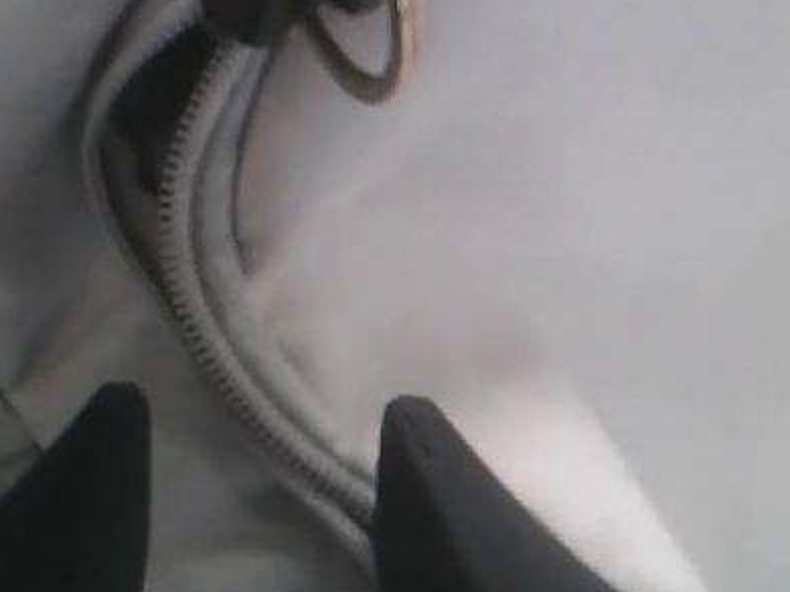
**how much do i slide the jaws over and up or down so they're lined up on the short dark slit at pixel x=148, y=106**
Jog 1.5 cm left and 3.7 cm up.

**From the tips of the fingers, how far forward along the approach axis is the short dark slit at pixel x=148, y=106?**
2.8 cm or so.

